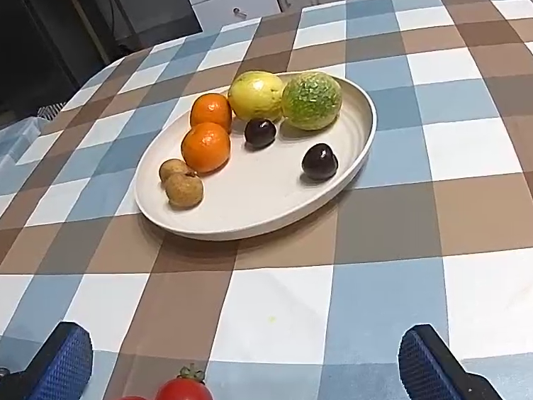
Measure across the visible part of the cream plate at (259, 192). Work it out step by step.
Actual size ≈ 19.6 cm
Opposite edges: (134, 194), (372, 140)
Size in pixels = √((372 - 134)² + (194 - 140)²) = 244 px
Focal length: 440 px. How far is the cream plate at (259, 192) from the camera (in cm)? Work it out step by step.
Depth = focal length × actual size / size in pixels = 440 × 19.6 / 244 = 35.3 cm
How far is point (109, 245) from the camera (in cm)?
36.0
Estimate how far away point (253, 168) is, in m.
0.362
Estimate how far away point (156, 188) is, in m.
0.372
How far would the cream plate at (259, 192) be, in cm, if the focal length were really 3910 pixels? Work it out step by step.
Depth = focal length × actual size / size in pixels = 3910 × 19.6 / 244 = 314.1 cm
